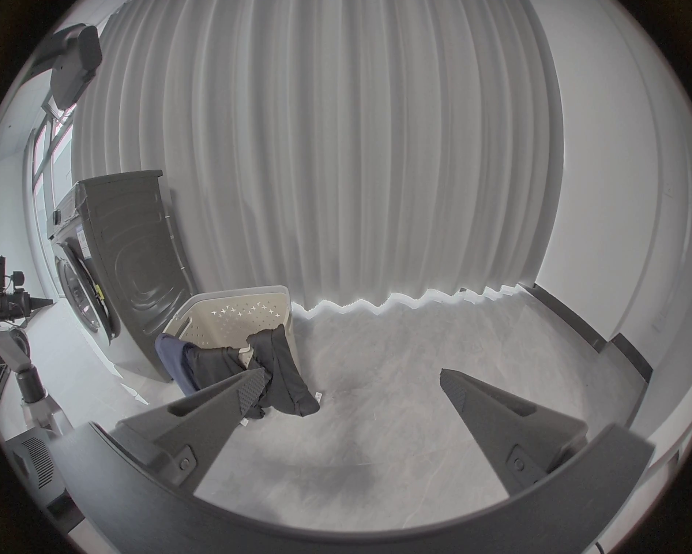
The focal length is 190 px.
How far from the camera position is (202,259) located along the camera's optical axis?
90.0 cm

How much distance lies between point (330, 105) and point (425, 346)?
111.9cm

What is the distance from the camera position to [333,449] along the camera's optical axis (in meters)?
0.447

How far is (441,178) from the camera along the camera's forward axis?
76.3 cm

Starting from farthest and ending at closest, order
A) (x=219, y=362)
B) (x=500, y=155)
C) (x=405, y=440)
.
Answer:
(x=500, y=155), (x=405, y=440), (x=219, y=362)

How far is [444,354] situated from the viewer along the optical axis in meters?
0.751

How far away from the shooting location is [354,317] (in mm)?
1012

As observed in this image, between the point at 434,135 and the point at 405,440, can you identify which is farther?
the point at 434,135

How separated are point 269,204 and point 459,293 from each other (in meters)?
1.249

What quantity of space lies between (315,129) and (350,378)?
39.99 inches

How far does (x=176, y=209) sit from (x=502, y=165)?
1.679 metres

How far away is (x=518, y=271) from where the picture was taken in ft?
3.493

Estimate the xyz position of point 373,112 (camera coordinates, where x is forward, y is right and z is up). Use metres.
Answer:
(0.641, 0.115, 0.690)

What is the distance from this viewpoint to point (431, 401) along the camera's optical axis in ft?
1.855

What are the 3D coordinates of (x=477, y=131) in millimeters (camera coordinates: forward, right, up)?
(651, 625, 689)

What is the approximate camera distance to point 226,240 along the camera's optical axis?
0.857 metres

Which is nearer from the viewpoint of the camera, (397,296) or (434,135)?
(434,135)

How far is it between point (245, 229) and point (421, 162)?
924 mm

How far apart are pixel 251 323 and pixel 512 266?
1.566 meters

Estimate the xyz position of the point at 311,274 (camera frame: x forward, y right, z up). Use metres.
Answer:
(0.946, -0.174, 0.014)

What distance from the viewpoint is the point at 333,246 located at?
928mm

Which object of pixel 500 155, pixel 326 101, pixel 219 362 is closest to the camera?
pixel 219 362

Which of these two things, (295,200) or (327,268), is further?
(327,268)
